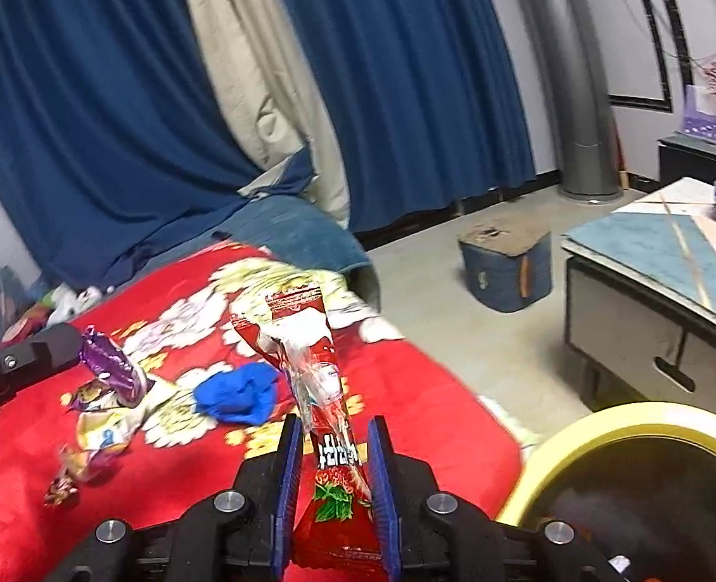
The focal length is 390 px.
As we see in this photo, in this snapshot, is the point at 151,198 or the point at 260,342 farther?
the point at 151,198

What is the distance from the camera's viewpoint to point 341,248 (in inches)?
40.56

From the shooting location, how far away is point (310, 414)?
109mm

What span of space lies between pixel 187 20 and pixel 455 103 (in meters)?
1.366

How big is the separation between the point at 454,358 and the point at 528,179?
145.8 cm

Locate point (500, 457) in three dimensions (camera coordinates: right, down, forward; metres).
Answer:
(0.088, 0.097, 0.207)

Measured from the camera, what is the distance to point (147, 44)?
128.0cm

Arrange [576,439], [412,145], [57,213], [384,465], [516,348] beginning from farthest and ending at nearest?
[412,145] > [57,213] > [516,348] > [576,439] > [384,465]

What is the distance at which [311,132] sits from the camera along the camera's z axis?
1609 mm

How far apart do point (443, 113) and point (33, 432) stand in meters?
2.045

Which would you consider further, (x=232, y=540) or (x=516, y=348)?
(x=516, y=348)

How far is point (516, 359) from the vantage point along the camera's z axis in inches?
42.08

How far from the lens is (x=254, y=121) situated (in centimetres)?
150.0

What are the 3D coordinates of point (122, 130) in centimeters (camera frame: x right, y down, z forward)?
(-102.6, -75.1, 140.0)

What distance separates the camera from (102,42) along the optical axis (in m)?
1.213

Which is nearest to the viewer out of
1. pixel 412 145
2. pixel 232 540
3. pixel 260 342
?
pixel 232 540

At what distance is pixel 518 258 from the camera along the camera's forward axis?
1162mm

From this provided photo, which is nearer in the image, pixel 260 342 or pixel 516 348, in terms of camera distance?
pixel 260 342

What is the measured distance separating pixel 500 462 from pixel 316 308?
0.151 metres

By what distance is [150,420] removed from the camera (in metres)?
0.313

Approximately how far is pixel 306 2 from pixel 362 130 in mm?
714

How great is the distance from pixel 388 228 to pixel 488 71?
1049 millimetres

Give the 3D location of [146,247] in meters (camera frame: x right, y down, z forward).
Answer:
(-0.868, -0.198, 1.432)
